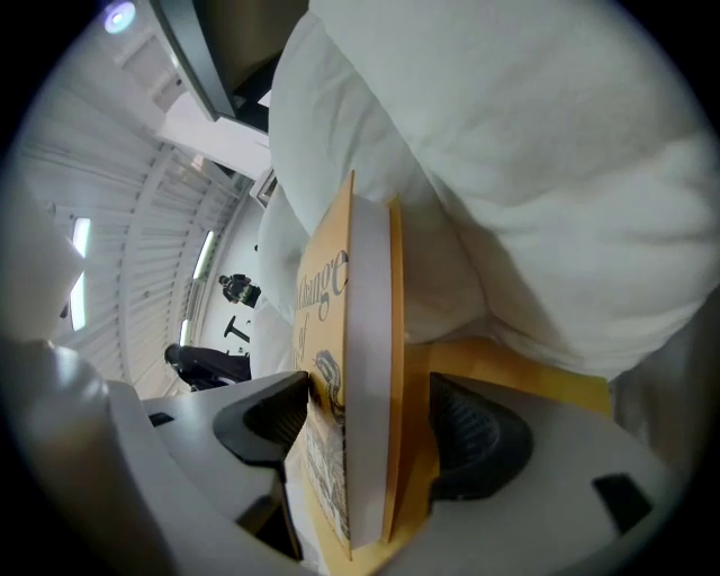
From this vantage point, how far off is the spot at pixel <275, 183>?
a: 0.9 meters b: 5.2 meters c: 2.9 meters d: 1.6 meters
a
Now determine: the spot at pixel <204, 255> or the spot at pixel <271, 338>, which is farther from the camera?
a: the spot at pixel <271, 338> b: the spot at pixel <204, 255>
b
For this image, determine the depth of the spot at pixel <227, 242>.
a: 4.2 meters b: 8.6 meters
a
Checking: how far is the spot at pixel <253, 294> from the spot at pixel <271, 338>?
a: 3.2 meters b: 1.5 meters
a
